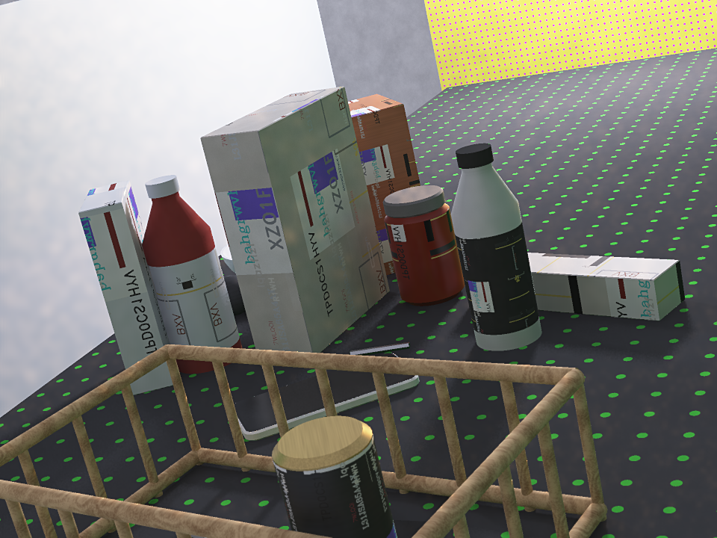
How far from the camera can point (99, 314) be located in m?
1.640

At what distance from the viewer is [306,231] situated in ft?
3.492

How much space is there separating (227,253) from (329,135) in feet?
0.914

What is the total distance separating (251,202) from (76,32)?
28.71 inches

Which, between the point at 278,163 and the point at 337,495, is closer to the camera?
the point at 337,495

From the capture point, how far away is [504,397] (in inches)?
28.13

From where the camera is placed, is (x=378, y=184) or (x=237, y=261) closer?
(x=237, y=261)

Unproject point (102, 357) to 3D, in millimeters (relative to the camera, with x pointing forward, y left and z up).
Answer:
(1199, 265, -92)

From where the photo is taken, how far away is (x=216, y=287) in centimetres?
108.5

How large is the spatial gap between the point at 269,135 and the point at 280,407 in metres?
0.286

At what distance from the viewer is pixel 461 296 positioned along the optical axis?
1141 mm

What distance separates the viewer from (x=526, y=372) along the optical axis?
69.7 cm

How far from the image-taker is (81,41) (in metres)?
1.647

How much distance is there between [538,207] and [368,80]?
2697 millimetres

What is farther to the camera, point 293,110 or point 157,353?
point 293,110

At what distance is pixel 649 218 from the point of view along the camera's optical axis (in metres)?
1.242

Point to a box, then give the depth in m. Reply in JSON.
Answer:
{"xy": [606, 285], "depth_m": 1.000}

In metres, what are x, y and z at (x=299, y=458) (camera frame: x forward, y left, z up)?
(0.576, 0.030, -0.094)
